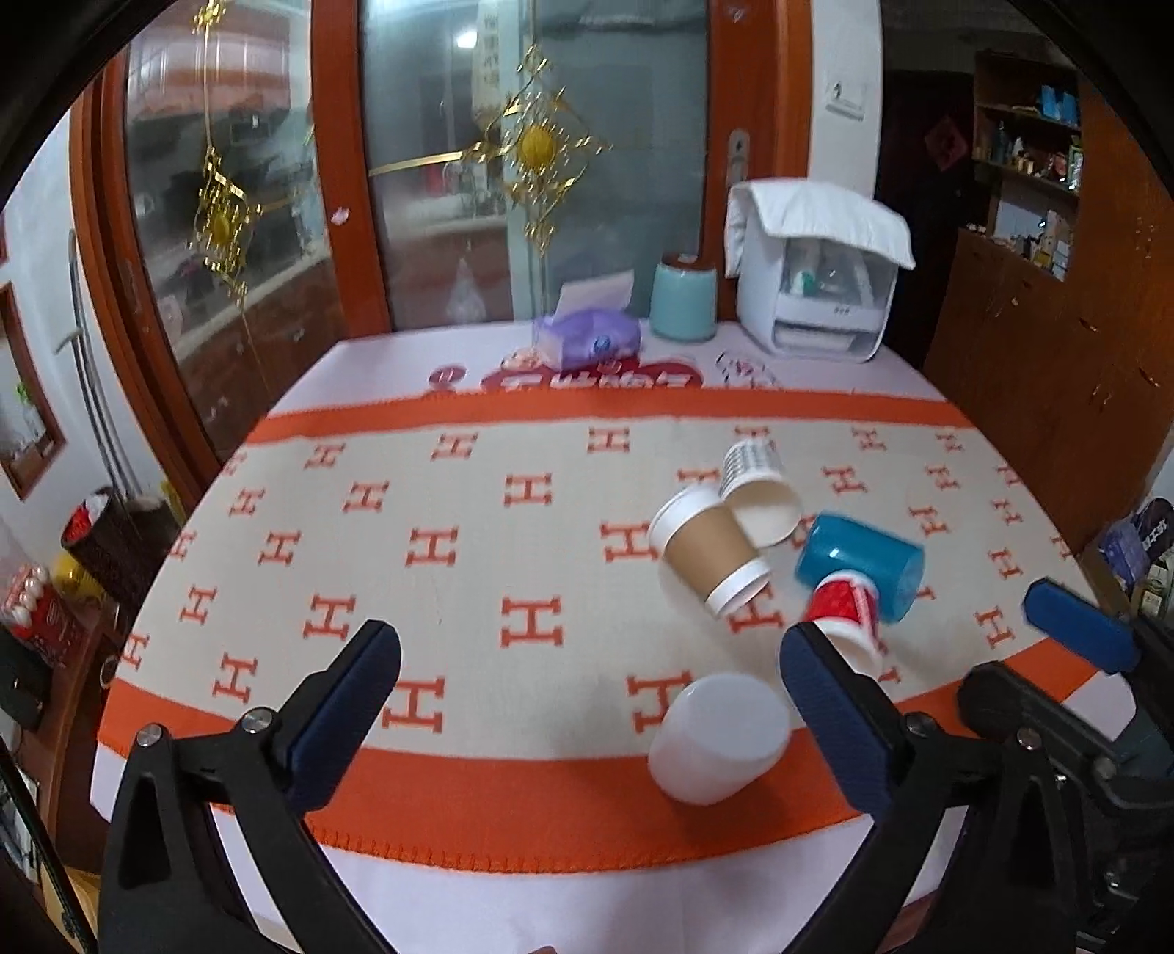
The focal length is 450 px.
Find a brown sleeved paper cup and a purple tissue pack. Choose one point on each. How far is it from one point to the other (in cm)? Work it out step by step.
Brown sleeved paper cup: at (695, 531), depth ~ 32.0 cm
Purple tissue pack: at (580, 339), depth ~ 60.7 cm
Difference across the image ~ 26.1 cm
Depth difference = 60.7 - 32.0 = 28.7 cm
Distance = sqrt(difference across the image**2 + depth difference**2) = sqrt(26.1**2 + 28.7**2) = 38.8 cm
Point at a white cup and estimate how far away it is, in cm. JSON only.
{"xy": [727, 726], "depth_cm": 18.5}
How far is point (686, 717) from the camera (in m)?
0.191
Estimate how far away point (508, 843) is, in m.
0.210
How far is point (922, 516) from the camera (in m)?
0.405
